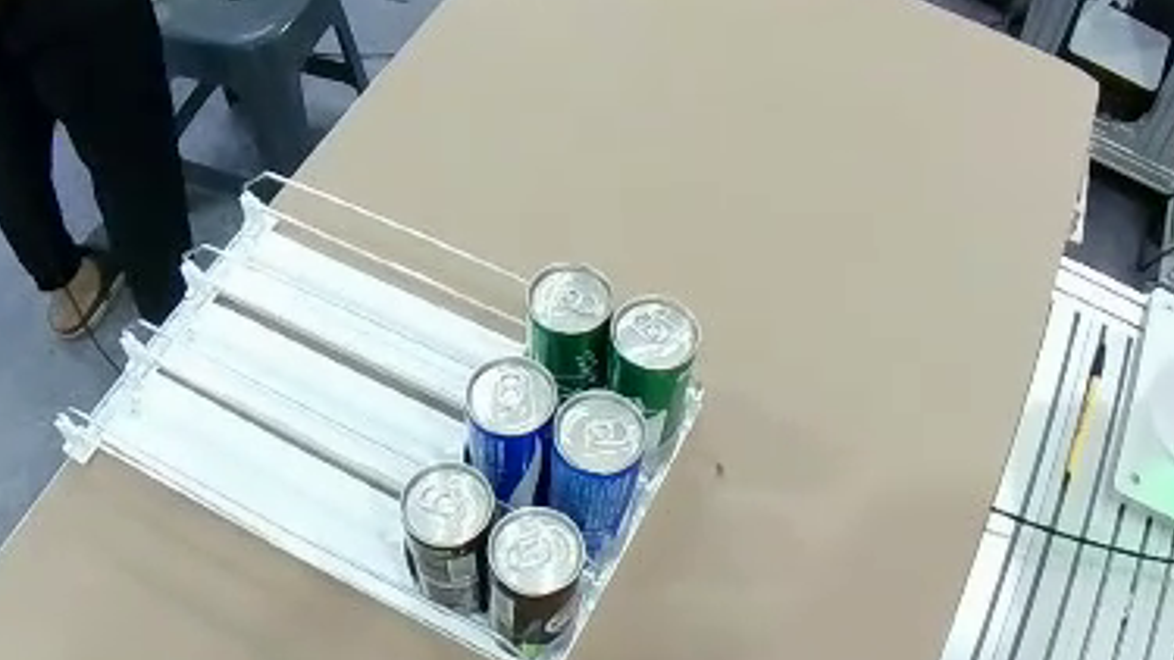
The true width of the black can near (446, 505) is 1.7 inches.
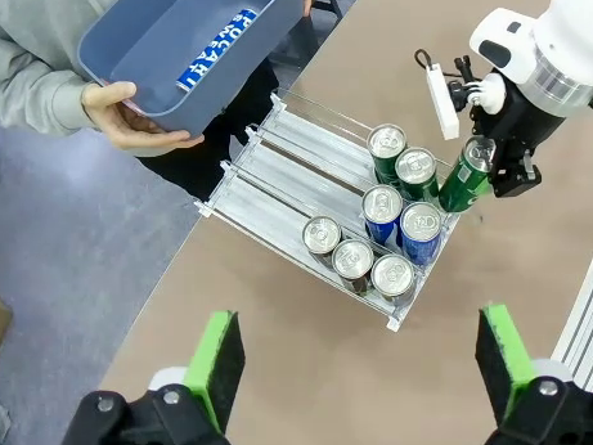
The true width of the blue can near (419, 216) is 1.8 inches.
